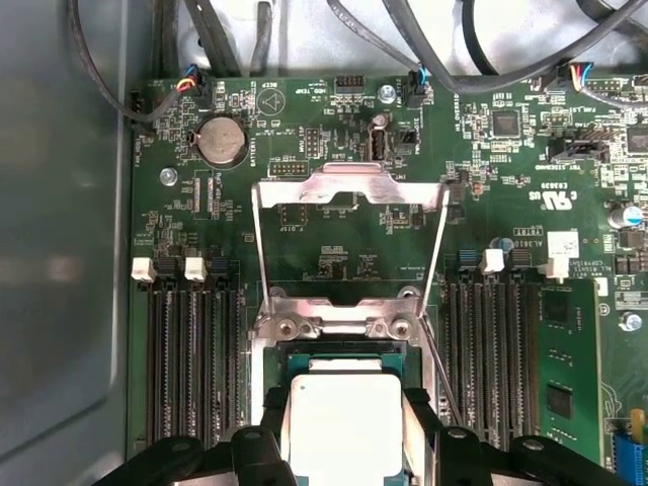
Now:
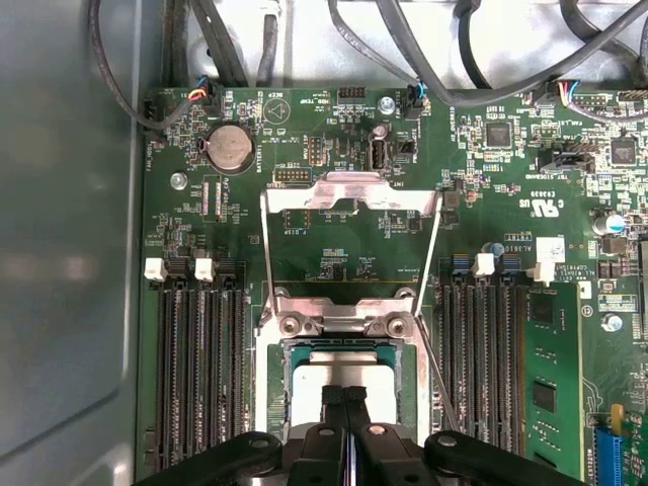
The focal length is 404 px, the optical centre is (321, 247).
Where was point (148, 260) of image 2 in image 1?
[135, 260]
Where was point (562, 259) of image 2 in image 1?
[576, 254]
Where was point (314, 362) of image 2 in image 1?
[314, 371]
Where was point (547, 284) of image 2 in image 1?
[561, 280]
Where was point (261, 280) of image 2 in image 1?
[256, 280]
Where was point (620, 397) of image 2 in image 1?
[640, 401]
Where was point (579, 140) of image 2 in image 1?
[592, 127]
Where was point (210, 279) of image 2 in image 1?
[201, 280]
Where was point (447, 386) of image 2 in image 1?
[454, 390]
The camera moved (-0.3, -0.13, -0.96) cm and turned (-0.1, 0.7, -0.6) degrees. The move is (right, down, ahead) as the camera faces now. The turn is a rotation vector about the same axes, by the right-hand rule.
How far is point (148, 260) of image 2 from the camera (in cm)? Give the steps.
In image 1: (135, 260)
Lens distortion: small
Corrected for the turn = (135, 260) rotated by (0.1, -0.7, 0.6) degrees = (129, 257)
Disparity in x = 129 - 148 = -19 px
Pixels from centre = 129 - 321 = -192 px
Depth = (focal length · move right - pixels from centre · move ahead) / disparity = (404 · (-0.3) - (-192) · (-0.96)) / (-19) = (-121.2 - 184.32) / (-19) = -305.52 / (-19) = 16.1 cm
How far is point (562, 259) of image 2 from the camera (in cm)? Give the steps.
In image 1: (576, 254)
Lens distortion: small
Corrected for the turn = (576, 254) rotated by (0.1, -0.7, 0.6) degrees = (569, 256)
Disparity in x = 569 - 562 = 7 px, too small to triangulate
Estimated depth ≈ 18.0 cm
